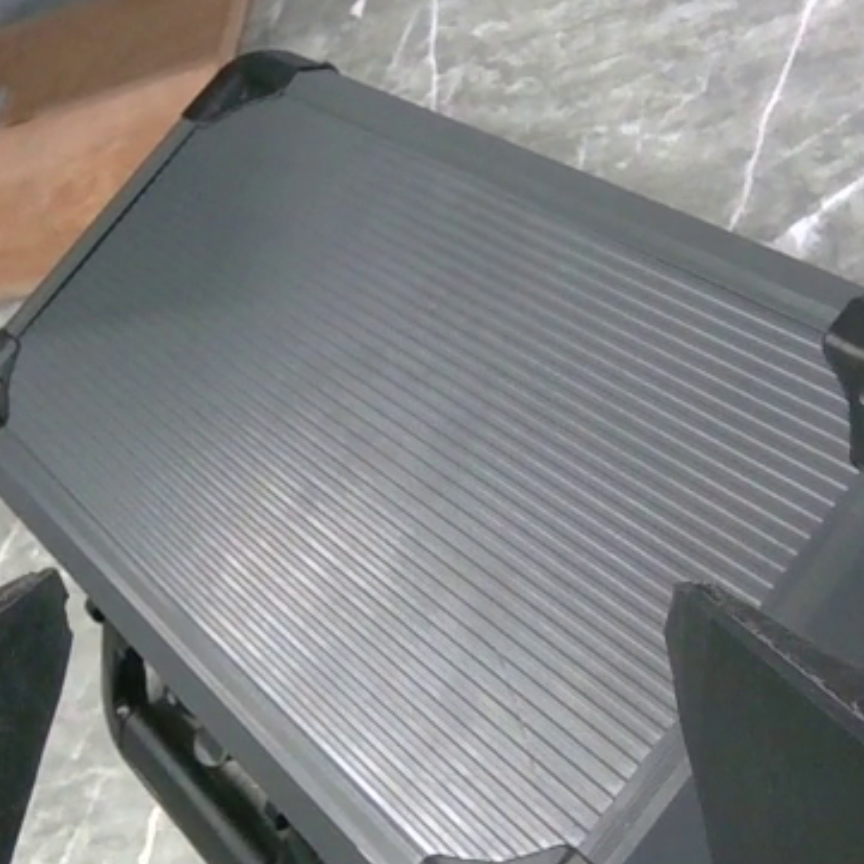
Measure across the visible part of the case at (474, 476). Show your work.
Physical size ~ 25.5 cm
Edge pixels: (192, 842), (678, 213)
Apparent size = sqrt((678 - 192)**2 + (842 - 213)**2) = 795 px
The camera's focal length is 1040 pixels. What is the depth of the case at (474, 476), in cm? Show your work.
Depth = focal length * physical size / apparent size = 1040 * 25.5 / 795 = 33.4 cm
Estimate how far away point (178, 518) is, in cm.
33.5
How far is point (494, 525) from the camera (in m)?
0.28
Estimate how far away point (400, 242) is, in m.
0.34
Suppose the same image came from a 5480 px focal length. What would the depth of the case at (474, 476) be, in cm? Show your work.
Depth = focal length * physical size / apparent size = 5480 * 25.5 / 795 = 175.8 cm
